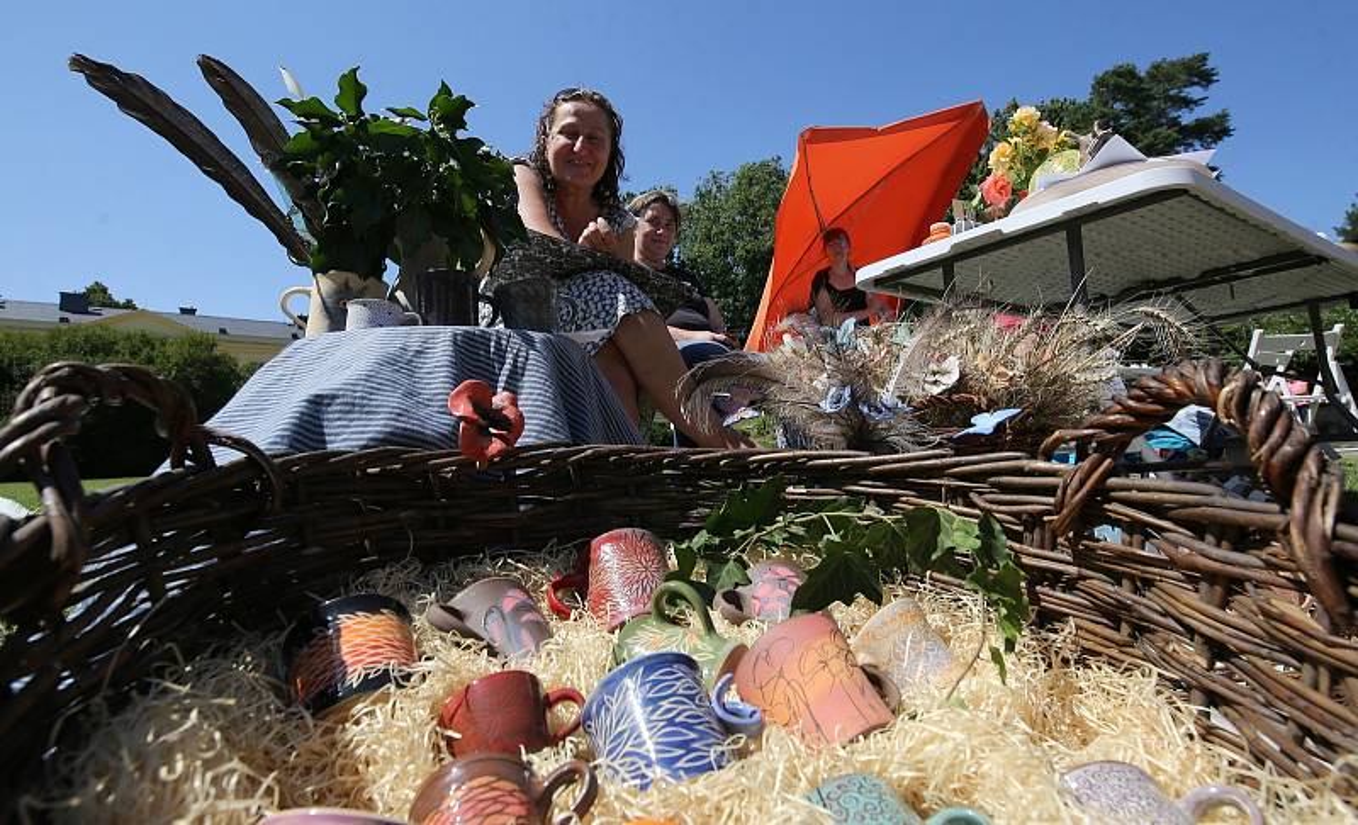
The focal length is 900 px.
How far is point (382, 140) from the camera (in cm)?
120.4
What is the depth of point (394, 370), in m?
1.061
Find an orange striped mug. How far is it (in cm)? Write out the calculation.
Location: (347, 651)
Edges: (289, 686), (409, 613)
Apparent span = sqrt((409 - 289)^2 + (686 - 613)^2) = 140 px
Real span: about 10.1 cm
Depth = focal length * real span / apparent span = 900 * 10.1 / 140 = 64.9 cm
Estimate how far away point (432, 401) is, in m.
1.070
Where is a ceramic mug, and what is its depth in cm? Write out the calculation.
Location: (662, 720)
Edges: (583, 720), (763, 720)
Apparent span = 763 - 583 = 180 px
Real span: about 11.0 cm
Depth = focal length * real span / apparent span = 900 * 11.0 / 180 = 55.0 cm
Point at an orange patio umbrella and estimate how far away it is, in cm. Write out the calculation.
Location: (864, 197)
Edges: (746, 342), (982, 102)
Apparent span = sqrt((982 - 746)^2 + (342 - 102)^2) = 337 px
Real span: about 157.0 cm
Depth = focal length * real span / apparent span = 900 * 157.0 / 337 = 419.3 cm
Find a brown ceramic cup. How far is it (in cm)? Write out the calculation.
Location: (815, 683)
Edges: (749, 651), (892, 720)
Apparent span = sqrt((892 - 749)^2 + (720 - 651)^2) = 159 px
Real span: about 10.3 cm
Depth = focal length * real span / apparent span = 900 * 10.3 / 159 = 58.3 cm
